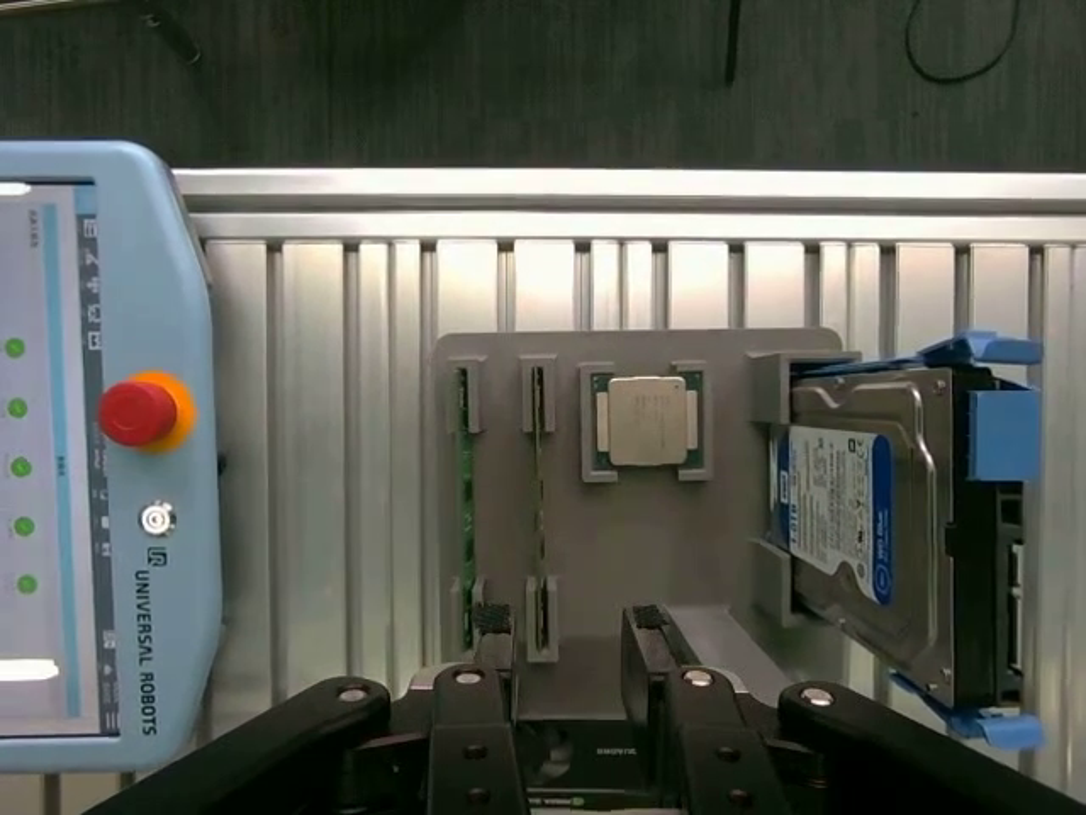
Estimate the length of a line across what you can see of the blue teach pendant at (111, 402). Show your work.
Physical size ≈ 29.4 cm
Endpoints: (111, 141), (111, 771)
Apparent size = 771 - 141 = 630 px
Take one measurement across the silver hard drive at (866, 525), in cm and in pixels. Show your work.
Physical size ≈ 9.8 cm
Endpoints: (866, 374), (866, 644)
Apparent size = 644 - 374 = 270 px
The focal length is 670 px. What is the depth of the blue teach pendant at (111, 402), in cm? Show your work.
Distance = focal length × physical size / apparent size = 670 × 29.4 / 630 = 31.3 cm
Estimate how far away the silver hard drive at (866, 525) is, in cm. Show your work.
Distance = focal length × physical size / apparent size = 670 × 9.8 / 270 = 24.3 cm
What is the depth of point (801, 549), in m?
0.298
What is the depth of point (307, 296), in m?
0.344
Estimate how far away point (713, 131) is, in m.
1.205
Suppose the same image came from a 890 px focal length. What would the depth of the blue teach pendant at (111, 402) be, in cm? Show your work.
Distance = focal length × physical size / apparent size = 890 × 29.4 / 630 = 41.5 cm
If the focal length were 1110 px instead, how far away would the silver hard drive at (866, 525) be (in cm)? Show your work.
Distance = focal length × physical size / apparent size = 1110 × 9.8 / 270 = 40.3 cm
